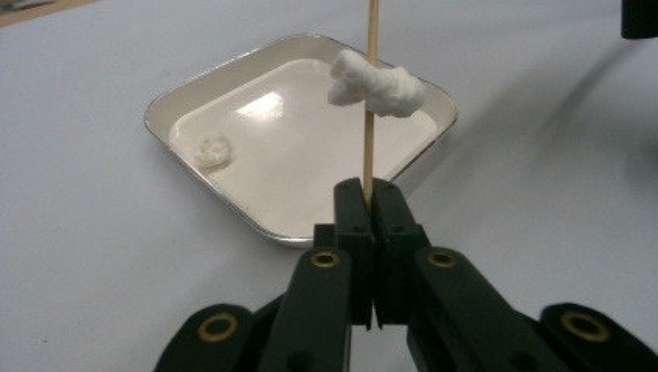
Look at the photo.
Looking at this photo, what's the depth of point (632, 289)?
15.0 centimetres
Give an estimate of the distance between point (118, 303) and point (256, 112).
13.7 centimetres
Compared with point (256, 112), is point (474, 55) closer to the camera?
no
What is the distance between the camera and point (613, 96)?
24.6 centimetres
